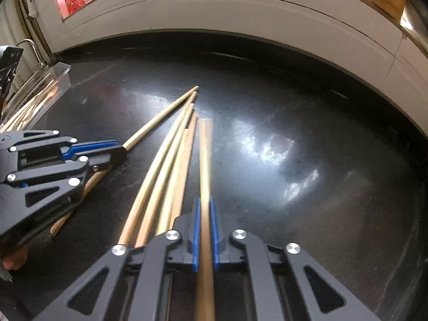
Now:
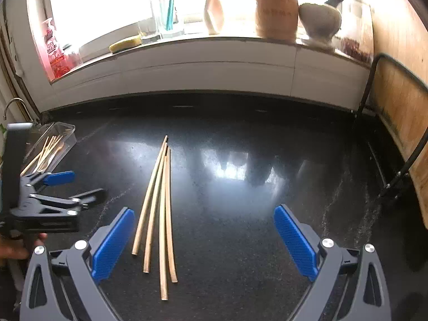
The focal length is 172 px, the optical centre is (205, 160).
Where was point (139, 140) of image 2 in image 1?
[149, 93]
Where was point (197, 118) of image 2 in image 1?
[250, 76]
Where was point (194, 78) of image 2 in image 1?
[254, 19]
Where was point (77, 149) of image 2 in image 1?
[68, 96]
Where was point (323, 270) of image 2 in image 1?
on the gripper
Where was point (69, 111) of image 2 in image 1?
[79, 51]
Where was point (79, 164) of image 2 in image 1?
[62, 118]
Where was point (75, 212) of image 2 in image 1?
moved
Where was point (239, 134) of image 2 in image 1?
[317, 120]
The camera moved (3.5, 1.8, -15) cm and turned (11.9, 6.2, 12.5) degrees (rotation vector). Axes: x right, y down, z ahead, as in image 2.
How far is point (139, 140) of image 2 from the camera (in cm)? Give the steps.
Match in image 1: (149, 93)
Lens distortion: too large to triangulate
Estimated depth ≈ 36.1 cm
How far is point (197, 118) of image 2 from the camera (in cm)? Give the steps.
Match in image 1: (250, 76)
Lens distortion: too large to triangulate
Estimated depth ≈ 39.0 cm
